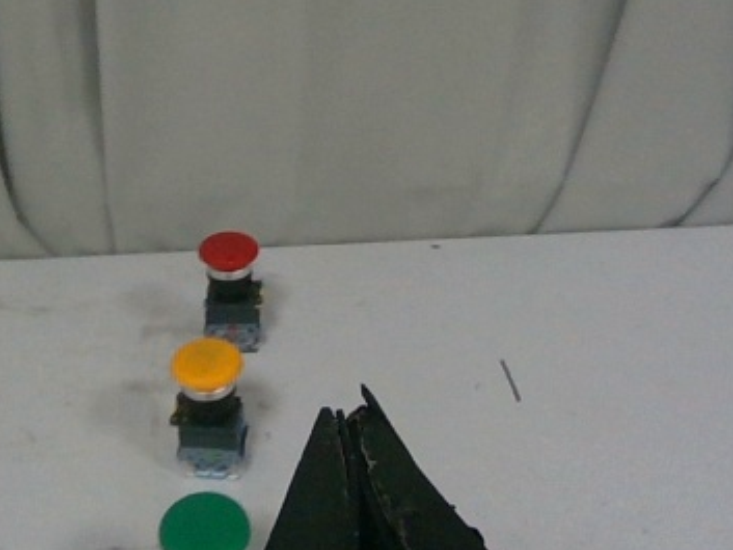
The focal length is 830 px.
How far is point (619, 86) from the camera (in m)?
0.55
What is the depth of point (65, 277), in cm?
62.4
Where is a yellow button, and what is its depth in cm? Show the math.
Position in the image: (206, 364)
Opposite edges: (171, 365), (241, 365)
Size in pixels = 241 - 171 = 70 px
Real size: about 3.7 cm
Distance = focal length * real size / size in pixels = 830 * 3.7 / 70 = 43.9 cm
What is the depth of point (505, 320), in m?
0.56
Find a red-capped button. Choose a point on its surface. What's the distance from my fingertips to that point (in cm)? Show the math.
Where the fingertips would meet: at (311, 424), depth: about 10.0 cm
Red-capped button: at (229, 250), depth: about 51.7 cm
Ahead = object depth - fingertip depth = 51.7 - 10.0 = 41.7 cm
Right of the fingertips: about -1.8 cm
Down from the fingertips: about -1.5 cm
Straight-line distance = sqrt(ahead^2 + right^2 + down^2) = sqrt(41.7^2 + (-1.8)^2 + (-1.5)^2) = 41.8 cm
